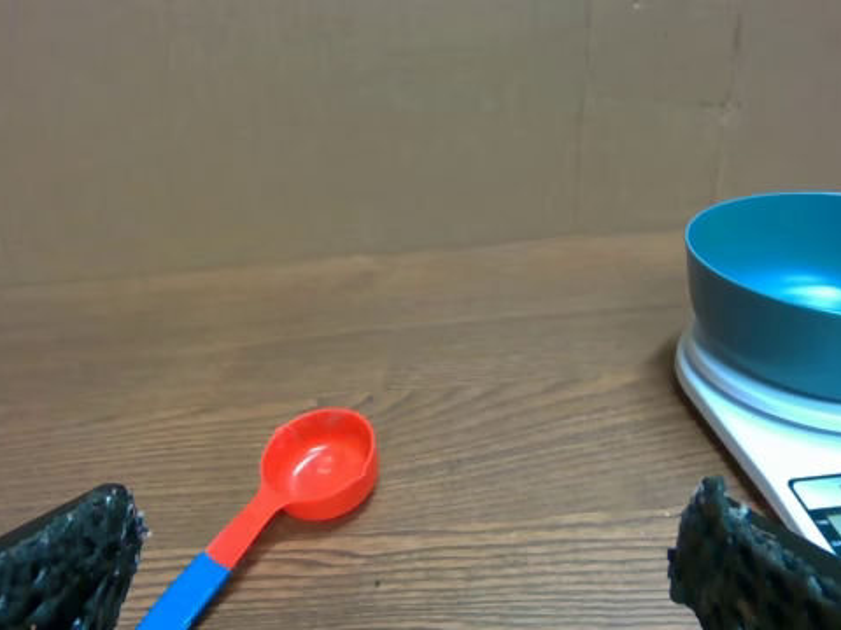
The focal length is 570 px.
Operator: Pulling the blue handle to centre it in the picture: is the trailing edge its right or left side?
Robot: left
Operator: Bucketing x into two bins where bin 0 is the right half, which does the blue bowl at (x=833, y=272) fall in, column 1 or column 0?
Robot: column 0
